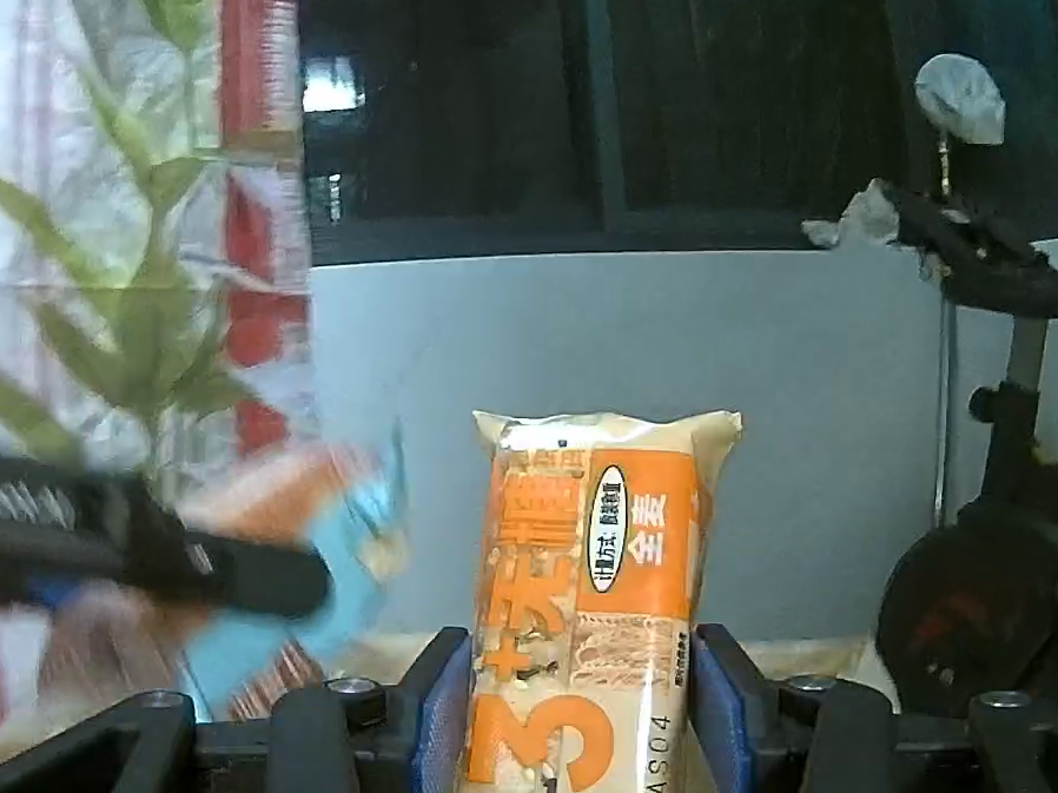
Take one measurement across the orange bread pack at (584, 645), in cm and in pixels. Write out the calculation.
Physical size ≈ 3.2 cm
Endpoints: (473, 637), (689, 654)
Size in pixels = √((689 - 473)² + (654 - 637)²) = 217 px
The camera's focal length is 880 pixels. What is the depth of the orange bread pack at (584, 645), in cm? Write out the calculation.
Depth = focal length · physical size / size in pixels = 880 · 3.2 / 217 = 13.0 cm
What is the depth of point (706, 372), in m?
1.386
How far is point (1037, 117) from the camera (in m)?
1.495
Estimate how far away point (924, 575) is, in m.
1.338
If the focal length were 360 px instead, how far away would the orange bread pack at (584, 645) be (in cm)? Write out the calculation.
Depth = focal length · physical size / size in pixels = 360 · 3.2 / 217 = 5.3 cm
